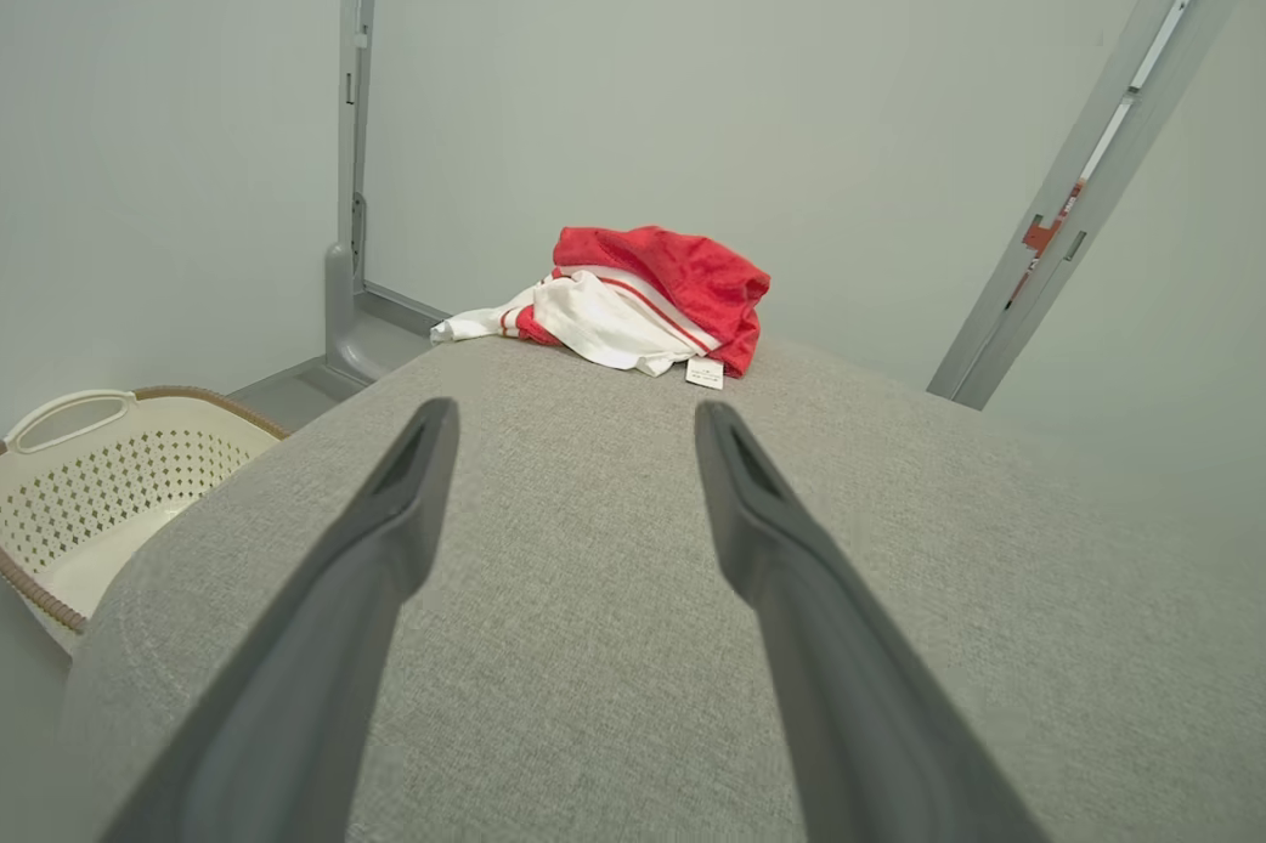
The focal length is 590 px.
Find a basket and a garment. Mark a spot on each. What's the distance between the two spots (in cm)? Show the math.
Basket: pixel (99, 480), depth ≈ 60.3 cm
Garment: pixel (650, 296), depth ≈ 43.3 cm
Offset in the image plane ≈ 56.8 cm
Depth offset = 60.3 - 43.3 = 17.0 cm
Straight-line distance = sqrt(offset in the image plane^2 + depth offset^2) = sqrt(56.8^2 + 17.0^2) = 59.3 cm
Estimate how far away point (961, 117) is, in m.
0.659
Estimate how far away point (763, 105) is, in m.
0.740
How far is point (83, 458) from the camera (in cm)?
58.3
